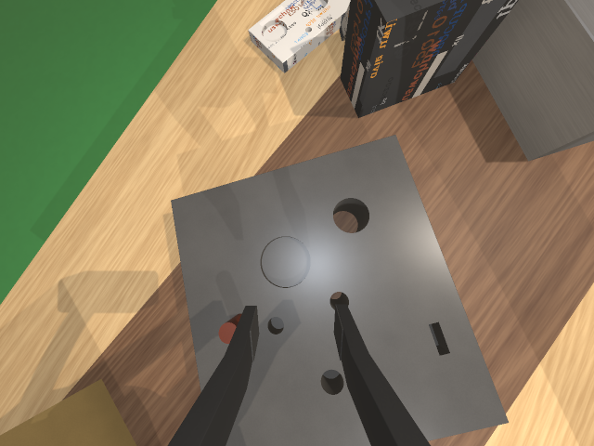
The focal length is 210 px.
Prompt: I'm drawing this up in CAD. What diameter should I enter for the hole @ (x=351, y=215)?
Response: approximately 2.8 centimetres

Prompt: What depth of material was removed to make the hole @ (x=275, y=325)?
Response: approximately 1.2 centimetres

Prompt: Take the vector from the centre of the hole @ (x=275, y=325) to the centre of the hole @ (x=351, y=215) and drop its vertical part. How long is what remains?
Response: approximately 10.1 centimetres

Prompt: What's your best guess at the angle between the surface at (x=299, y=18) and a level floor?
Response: approximately 0 degrees

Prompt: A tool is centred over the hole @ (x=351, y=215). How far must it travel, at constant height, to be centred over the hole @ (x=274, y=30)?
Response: approximately 23.5 centimetres

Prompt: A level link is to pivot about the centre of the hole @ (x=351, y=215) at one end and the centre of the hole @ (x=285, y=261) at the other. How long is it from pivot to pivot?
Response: approximately 6.3 centimetres

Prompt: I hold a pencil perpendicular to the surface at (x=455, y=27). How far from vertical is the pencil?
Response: approximately 90 degrees

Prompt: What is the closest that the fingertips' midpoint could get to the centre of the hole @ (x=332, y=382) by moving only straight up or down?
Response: approximately 5.6 centimetres

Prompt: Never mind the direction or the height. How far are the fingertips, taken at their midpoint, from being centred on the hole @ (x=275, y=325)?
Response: approximately 2.5 centimetres

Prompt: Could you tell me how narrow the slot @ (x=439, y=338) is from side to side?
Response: approximately 0.7 centimetres

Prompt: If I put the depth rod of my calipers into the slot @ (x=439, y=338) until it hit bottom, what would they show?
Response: approximately 1.4 centimetres

